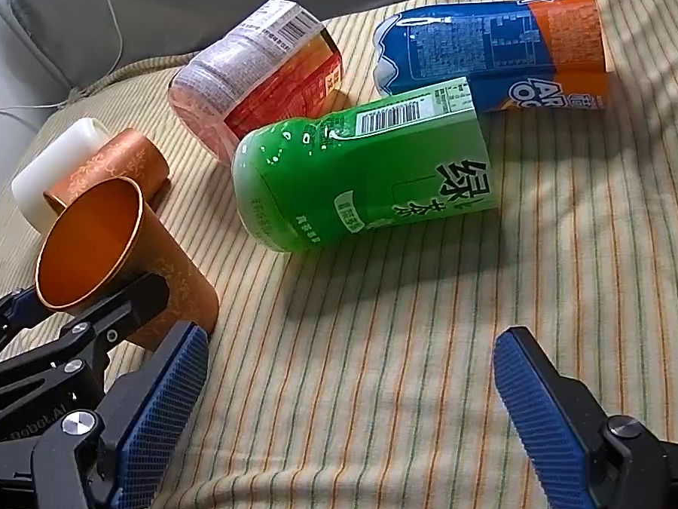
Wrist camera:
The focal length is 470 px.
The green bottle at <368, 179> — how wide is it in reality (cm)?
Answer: 5.7
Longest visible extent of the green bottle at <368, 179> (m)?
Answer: 0.114
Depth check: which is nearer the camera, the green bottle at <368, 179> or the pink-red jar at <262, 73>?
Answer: green bottle
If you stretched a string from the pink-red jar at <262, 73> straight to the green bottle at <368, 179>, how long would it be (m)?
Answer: 0.111
